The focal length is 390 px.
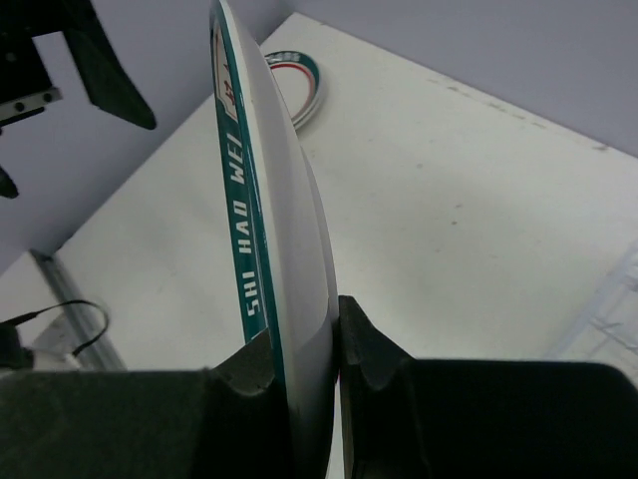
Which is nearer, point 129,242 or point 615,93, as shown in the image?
point 615,93

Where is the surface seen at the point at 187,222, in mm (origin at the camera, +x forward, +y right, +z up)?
(687, -239, 35)

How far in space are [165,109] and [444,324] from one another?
2.241 ft

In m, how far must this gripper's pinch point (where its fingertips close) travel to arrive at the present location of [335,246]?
0.431

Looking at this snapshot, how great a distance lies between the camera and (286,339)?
0.085 meters

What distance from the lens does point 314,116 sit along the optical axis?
2.274ft

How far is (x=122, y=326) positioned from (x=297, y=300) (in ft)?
2.149

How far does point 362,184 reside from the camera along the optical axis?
60.8 centimetres

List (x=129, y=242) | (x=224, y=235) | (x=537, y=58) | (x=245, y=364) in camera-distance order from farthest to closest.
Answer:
(x=129, y=242), (x=224, y=235), (x=537, y=58), (x=245, y=364)

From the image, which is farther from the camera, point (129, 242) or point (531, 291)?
point (129, 242)

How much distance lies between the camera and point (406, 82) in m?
0.661

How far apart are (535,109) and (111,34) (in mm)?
697

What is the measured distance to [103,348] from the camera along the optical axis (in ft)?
2.076

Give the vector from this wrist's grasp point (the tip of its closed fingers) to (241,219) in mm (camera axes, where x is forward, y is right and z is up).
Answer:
(91, -48, 37)

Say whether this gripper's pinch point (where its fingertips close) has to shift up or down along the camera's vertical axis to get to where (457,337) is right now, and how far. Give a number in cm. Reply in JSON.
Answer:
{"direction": "down", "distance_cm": 9.4}

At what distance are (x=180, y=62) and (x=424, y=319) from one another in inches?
26.31

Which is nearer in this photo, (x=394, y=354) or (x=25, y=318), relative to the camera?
(x=394, y=354)

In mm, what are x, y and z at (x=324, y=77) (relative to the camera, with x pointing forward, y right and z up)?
(723, 1, 305)

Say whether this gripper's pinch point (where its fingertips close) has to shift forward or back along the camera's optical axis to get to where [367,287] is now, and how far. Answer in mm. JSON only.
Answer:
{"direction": "forward", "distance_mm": 392}

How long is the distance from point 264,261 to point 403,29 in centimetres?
66.4

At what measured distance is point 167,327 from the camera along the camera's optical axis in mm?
614

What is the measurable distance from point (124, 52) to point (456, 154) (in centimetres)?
60.1

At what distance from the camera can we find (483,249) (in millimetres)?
512

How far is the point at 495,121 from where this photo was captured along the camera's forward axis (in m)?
0.580

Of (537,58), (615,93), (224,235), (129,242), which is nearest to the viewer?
(615,93)

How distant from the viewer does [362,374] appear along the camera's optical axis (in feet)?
0.238

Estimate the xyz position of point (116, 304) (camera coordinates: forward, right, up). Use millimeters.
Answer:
(665, -355, -107)
